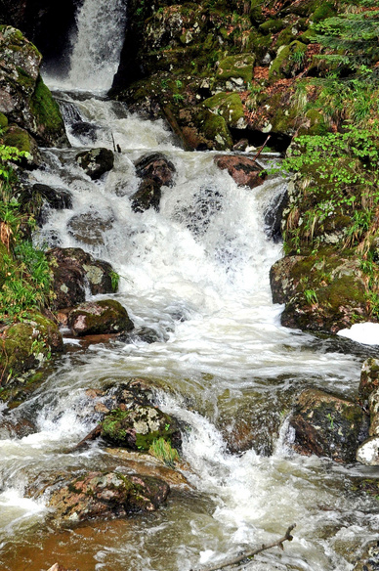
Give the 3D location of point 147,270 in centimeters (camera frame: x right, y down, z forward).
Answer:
(-72, -27, 1012)

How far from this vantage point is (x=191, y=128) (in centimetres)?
1315

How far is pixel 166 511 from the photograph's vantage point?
4.97 meters

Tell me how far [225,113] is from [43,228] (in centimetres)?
519

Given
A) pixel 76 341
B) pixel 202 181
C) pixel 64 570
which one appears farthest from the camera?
pixel 202 181

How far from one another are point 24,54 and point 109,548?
9.16m

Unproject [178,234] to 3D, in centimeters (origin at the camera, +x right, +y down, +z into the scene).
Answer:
(-20, -91, 1052)

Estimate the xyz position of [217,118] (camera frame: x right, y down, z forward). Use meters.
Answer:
(0.59, -3.55, 12.71)

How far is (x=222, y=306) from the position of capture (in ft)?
30.9

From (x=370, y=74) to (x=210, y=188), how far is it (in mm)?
3220

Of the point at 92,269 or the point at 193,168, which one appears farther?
the point at 193,168

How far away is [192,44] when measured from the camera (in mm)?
15220

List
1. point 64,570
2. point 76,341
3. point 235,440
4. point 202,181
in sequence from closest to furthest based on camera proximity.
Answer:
point 64,570 < point 235,440 < point 76,341 < point 202,181

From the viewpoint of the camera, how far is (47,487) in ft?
16.6

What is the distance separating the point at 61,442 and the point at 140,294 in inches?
153

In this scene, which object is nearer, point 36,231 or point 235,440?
point 235,440

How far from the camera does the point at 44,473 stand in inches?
206

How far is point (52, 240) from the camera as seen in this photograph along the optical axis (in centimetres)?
951

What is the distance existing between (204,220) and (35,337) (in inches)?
175

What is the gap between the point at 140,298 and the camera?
9338 mm

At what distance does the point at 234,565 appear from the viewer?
168 inches

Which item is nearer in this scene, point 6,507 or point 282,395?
point 6,507

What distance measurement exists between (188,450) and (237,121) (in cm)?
827
